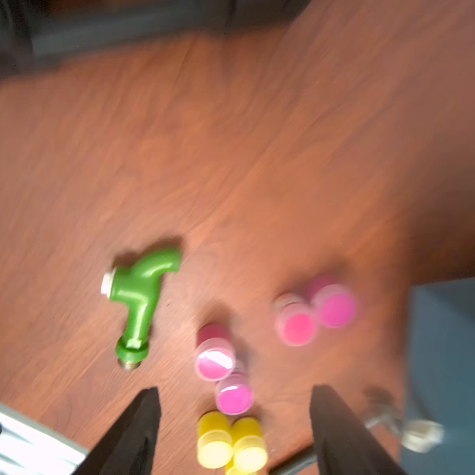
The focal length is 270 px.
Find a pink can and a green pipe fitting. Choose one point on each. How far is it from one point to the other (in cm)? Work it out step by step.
Pink can: pixel (215, 353), depth ≈ 22.3 cm
Green pipe fitting: pixel (131, 285), depth ≈ 20.9 cm
Gap in the image plane ≈ 8.5 cm
Depth gap = 22.3 − 20.9 = 1.4 cm
Straight-line distance = √(gap in the image plane² + depth gap²) = √(8.5² + 1.4²) = 8.6 cm
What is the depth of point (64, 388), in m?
0.257
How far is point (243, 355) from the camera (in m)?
0.267
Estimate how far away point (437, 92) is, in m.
0.213
